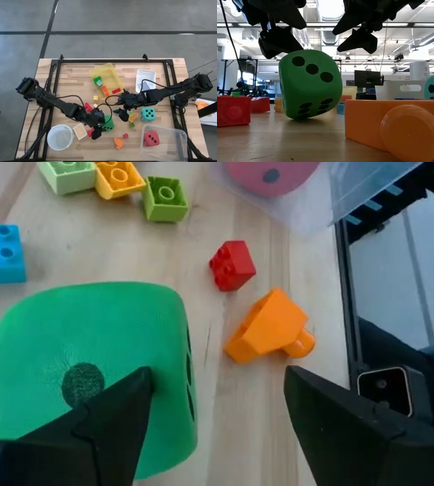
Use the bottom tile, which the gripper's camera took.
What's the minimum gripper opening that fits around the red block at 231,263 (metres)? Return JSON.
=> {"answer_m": 0.04}
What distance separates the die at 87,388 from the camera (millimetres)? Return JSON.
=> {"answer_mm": 110}
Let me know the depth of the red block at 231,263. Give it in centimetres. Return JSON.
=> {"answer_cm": 24}
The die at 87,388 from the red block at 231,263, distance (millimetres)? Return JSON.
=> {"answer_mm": 164}
